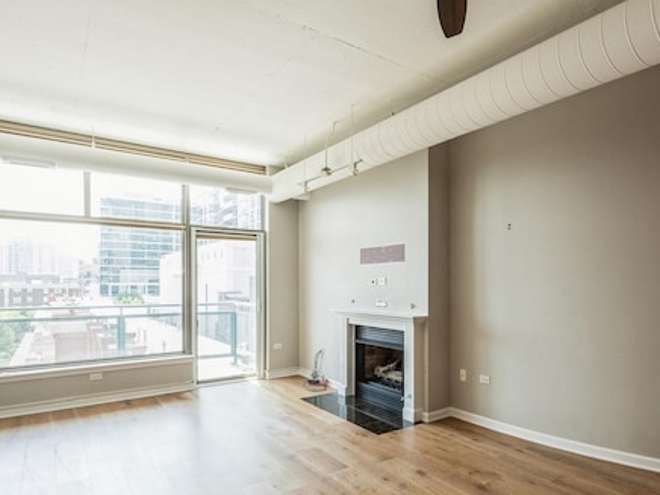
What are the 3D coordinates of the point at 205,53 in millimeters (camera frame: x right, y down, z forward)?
(-924, -1457, 3506)

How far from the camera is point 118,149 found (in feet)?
18.6

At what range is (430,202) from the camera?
454 centimetres

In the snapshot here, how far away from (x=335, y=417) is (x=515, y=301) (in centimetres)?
226

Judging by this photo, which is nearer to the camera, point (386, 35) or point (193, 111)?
point (386, 35)

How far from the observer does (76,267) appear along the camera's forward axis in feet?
18.5

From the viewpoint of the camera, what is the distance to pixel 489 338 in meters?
4.12

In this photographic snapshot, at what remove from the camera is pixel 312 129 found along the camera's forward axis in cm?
514

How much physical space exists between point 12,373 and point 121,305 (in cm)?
130

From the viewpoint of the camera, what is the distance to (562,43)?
2.60m

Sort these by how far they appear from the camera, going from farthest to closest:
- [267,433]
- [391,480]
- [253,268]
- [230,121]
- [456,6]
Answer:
1. [253,268]
2. [230,121]
3. [267,433]
4. [391,480]
5. [456,6]

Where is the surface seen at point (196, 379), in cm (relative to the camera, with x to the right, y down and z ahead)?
(-183, 184, 608)

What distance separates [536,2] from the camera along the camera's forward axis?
2731 millimetres

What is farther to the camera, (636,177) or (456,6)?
(636,177)

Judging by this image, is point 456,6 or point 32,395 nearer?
point 456,6

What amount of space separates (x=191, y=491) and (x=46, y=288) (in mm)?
3579

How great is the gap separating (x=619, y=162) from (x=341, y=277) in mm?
3583

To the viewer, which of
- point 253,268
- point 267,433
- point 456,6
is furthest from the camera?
point 253,268

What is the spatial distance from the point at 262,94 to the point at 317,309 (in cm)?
328

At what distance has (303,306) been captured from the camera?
6806mm

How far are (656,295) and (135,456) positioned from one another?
439 centimetres

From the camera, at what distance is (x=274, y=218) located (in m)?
6.80

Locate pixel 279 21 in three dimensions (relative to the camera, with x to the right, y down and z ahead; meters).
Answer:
(-0.32, -1.50, 3.05)
